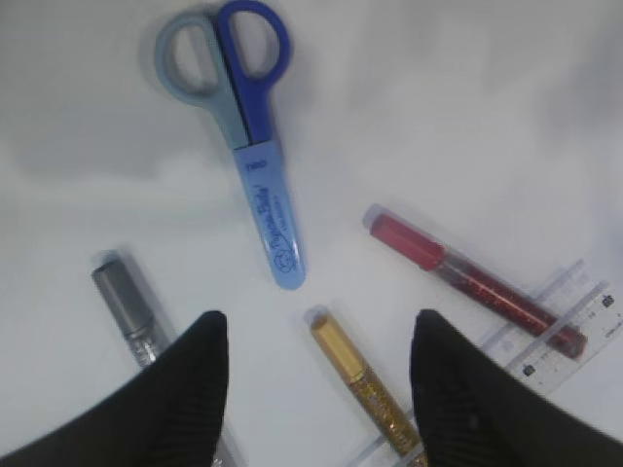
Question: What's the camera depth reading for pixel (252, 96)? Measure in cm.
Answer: Along the camera's viewing axis, pixel (252, 96) is 19.5 cm out.

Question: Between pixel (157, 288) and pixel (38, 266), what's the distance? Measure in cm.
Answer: The 3D distance between pixel (157, 288) and pixel (38, 266) comes to 4.9 cm.

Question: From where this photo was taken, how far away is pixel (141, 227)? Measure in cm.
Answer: The range from the camera to pixel (141, 227) is 20.8 cm.

